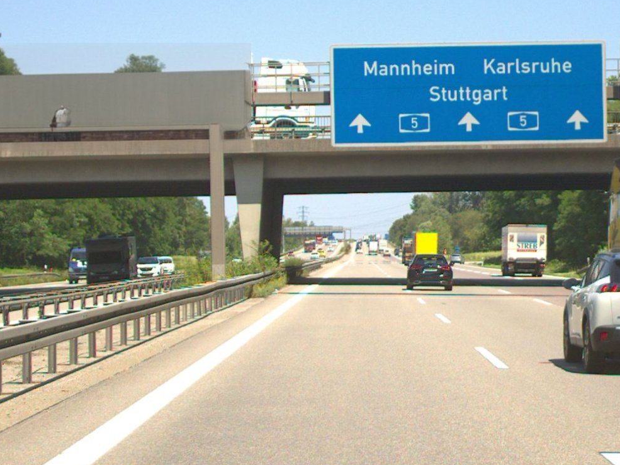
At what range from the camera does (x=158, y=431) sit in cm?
1790

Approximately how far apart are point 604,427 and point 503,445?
2171mm

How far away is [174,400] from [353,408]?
196 centimetres

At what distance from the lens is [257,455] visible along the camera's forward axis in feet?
52.4

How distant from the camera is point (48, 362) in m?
24.6

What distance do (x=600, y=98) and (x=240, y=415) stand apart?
184 feet

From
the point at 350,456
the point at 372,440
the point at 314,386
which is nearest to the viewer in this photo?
the point at 350,456

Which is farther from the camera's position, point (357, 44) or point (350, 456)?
point (357, 44)

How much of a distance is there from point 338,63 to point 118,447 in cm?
5966

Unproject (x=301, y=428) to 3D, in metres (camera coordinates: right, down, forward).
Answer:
(-0.07, 1.64, 18.13)

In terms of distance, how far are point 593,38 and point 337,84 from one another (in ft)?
29.7

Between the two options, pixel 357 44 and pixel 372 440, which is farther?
pixel 357 44

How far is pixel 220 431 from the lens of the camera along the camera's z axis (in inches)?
705

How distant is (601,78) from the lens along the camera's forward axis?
74364mm

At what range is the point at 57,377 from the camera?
2512cm

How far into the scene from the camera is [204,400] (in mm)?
21537

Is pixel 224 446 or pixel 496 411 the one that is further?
pixel 496 411

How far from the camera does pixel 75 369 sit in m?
26.5

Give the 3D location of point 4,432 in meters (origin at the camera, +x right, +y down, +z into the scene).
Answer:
(-2.48, 1.62, 17.61)

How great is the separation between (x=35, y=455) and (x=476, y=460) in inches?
126

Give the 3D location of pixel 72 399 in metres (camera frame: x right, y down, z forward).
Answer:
(-2.34, 1.64, 21.34)

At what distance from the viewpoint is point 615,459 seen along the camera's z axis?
15.6 metres

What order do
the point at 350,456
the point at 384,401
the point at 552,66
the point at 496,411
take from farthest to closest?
the point at 552,66
the point at 384,401
the point at 496,411
the point at 350,456
